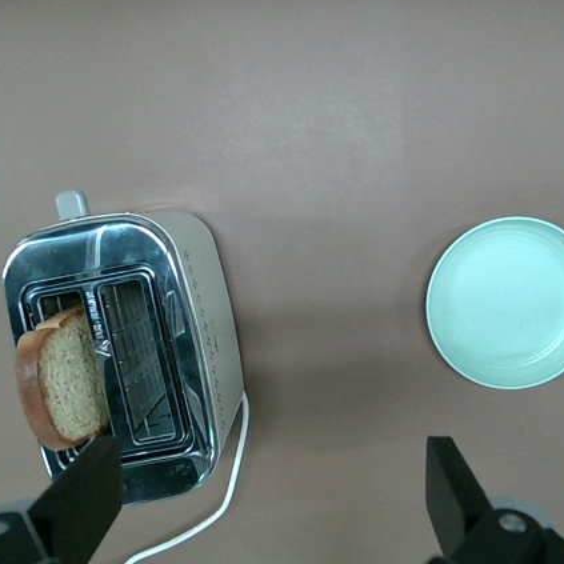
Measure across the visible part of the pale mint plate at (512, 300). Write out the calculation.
Actual size ≈ 19.8 cm
Opposite edges: (513, 218), (513, 388)
Size in pixels = 388 - 218 = 170 px
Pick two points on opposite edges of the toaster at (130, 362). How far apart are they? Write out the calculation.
Actual size ≈ 24.6 cm
Opposite edges: (97, 215), (162, 497)
Size in pixels = √((162 - 97)² + (497 - 215)²) = 289 px
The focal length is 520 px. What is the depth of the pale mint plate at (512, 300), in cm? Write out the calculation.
Depth = focal length × actual size / size in pixels = 520 × 19.8 / 170 = 60.6 cm
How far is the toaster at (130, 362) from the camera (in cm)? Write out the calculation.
Depth = focal length × actual size / size in pixels = 520 × 24.6 / 289 = 44.3 cm
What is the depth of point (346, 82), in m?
0.584
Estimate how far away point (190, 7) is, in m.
0.577
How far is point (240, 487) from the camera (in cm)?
63.4
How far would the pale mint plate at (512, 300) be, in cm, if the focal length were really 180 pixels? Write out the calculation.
Depth = focal length × actual size / size in pixels = 180 × 19.8 / 170 = 21.0 cm
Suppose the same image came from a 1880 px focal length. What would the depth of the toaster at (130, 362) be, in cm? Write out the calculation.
Depth = focal length × actual size / size in pixels = 1880 × 24.6 / 289 = 160.0 cm
